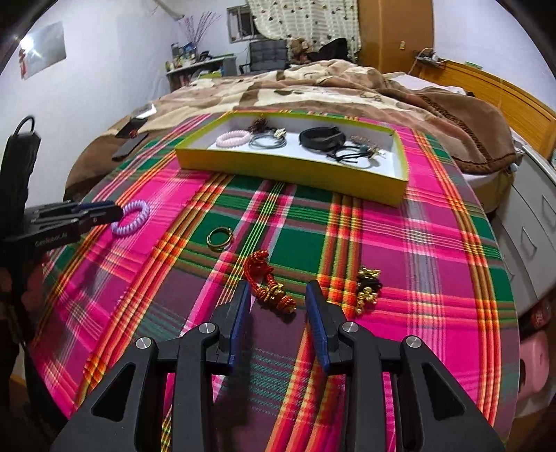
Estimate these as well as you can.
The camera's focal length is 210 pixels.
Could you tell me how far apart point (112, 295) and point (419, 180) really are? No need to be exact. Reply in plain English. Just about 355 millimetres.
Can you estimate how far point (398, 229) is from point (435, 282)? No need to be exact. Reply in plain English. roughly 60 millimetres
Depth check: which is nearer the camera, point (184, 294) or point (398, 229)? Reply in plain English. Point (184, 294) is the nearer one.
